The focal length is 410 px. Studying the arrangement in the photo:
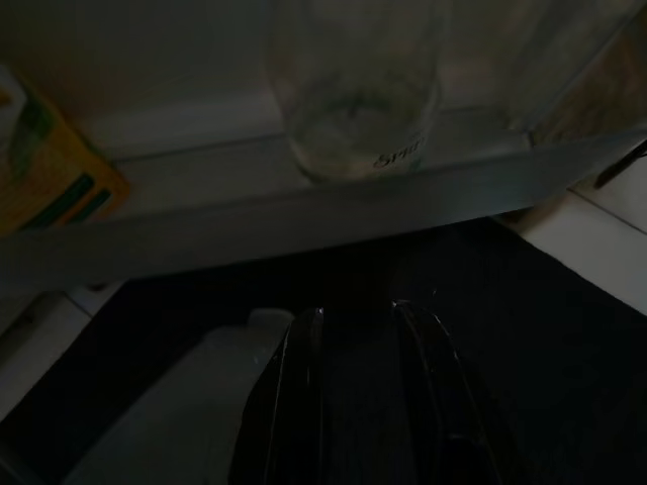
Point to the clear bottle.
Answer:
[354, 111]

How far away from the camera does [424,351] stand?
83 mm
